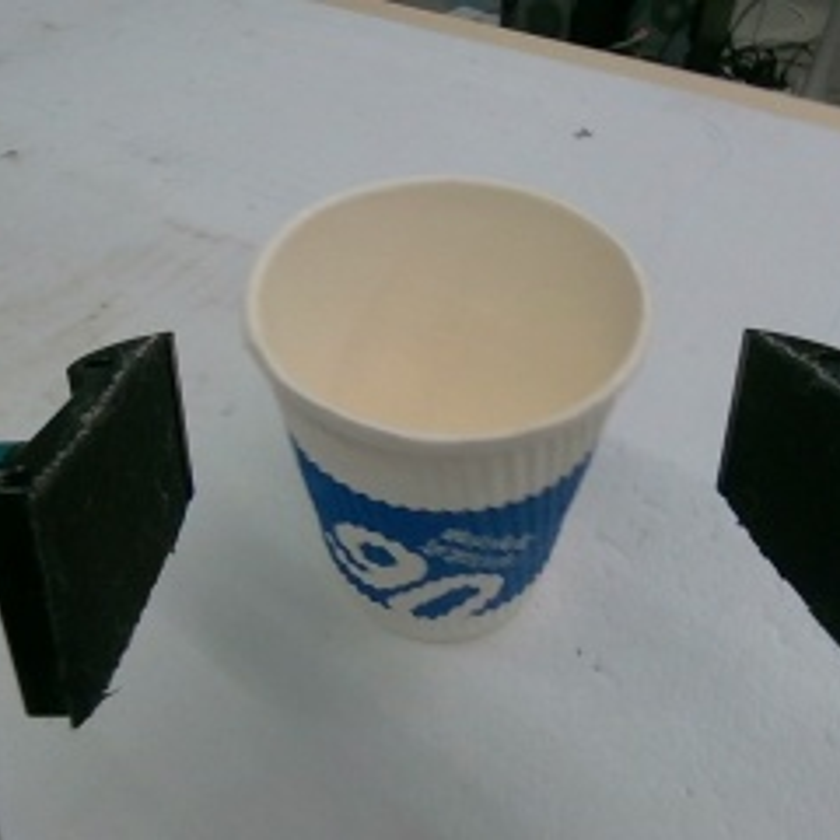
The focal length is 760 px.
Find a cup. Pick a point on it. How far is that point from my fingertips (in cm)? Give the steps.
Where the fingertips would meet: pixel (454, 463), depth ≈ 11.2 cm
Cup: pixel (449, 299), depth ≈ 18.2 cm
Ahead = object depth - fingertip depth = 18.2 - 11.2 = 7.0 cm
Right of the fingertips ≈ 0.4 cm
Down from the fingertips ≈ -3.5 cm
Total distance = sqrt(ahead^2 + right^2 + down^2) = sqrt(7.0^2 + 0.4^2 + (-3.5)^2) = 7.8 cm
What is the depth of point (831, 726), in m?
0.18
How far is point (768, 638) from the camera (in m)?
0.19
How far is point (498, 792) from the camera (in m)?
0.17
